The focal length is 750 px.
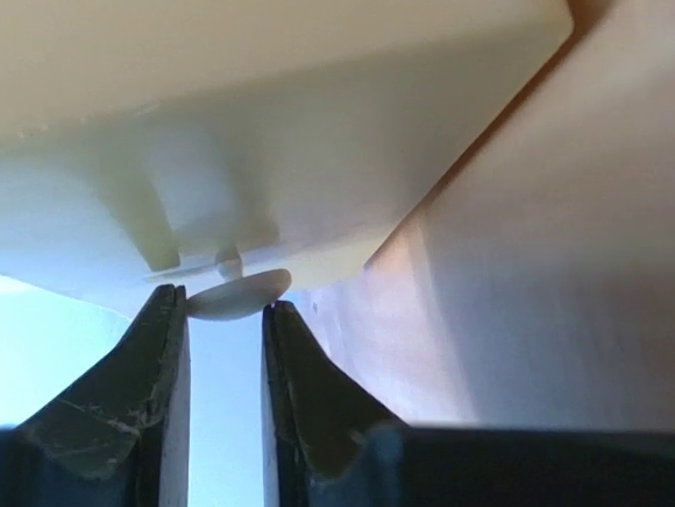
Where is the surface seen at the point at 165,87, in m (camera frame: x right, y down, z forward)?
(-0.013, -0.013, 0.057)

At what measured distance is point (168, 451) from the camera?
0.259 feet

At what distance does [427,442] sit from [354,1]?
0.04 meters

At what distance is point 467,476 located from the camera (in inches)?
1.37

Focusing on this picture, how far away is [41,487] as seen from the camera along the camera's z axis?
4.0 cm

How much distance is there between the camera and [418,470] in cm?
3.5

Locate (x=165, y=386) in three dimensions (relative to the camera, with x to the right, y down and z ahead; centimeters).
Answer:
(-2.2, 1.7, 9.4)

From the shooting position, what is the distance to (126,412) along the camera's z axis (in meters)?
0.09

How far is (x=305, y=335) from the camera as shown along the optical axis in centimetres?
11.9

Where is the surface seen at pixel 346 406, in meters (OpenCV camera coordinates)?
(0.001, 0.018, 0.091)

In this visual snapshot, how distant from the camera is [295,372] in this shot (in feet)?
0.34

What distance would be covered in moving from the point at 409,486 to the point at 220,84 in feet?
0.11

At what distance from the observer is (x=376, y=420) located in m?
0.09

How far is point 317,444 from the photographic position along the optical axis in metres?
0.08
